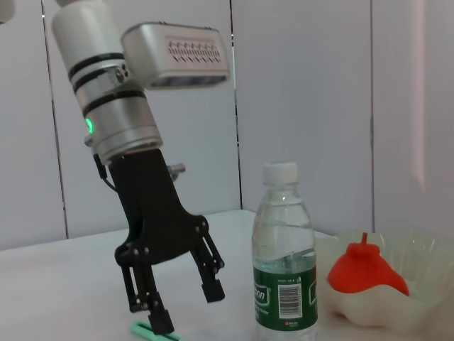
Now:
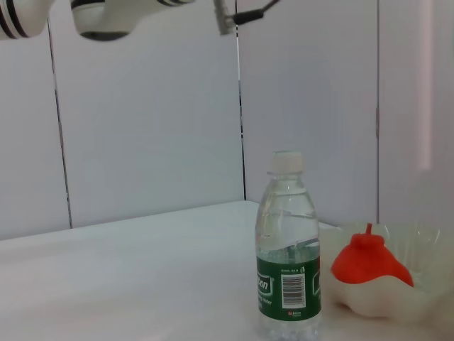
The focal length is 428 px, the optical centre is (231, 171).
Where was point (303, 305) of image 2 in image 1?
[300, 315]
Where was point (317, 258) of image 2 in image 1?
[313, 267]
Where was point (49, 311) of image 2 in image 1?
[45, 323]
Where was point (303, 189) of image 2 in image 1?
[298, 199]
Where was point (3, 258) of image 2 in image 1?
out of view
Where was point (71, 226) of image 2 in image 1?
[67, 237]
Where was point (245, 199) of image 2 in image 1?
[242, 209]
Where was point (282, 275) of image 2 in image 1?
[279, 286]
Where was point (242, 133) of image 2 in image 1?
[238, 142]
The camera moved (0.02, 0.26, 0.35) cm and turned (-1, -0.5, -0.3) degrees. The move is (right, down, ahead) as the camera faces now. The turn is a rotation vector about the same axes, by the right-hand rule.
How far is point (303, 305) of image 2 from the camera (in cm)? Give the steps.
In image 1: (300, 315)
Lens distortion: small
Corrected for the turn = (300, 315) rotated by (1, 0.5, 0.3) degrees = (303, 307)
Shift in y = 307 - 305 = 2 px, too small to triangulate
Depth by eye ≈ 38.4 cm
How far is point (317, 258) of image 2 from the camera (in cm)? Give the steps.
In image 1: (313, 267)
Lens distortion: small
Corrected for the turn = (313, 267) rotated by (1, 0.5, 0.3) degrees = (316, 260)
Shift in y = 260 - 258 = 2 px, too small to triangulate
Depth by eye ≈ 39.1 cm
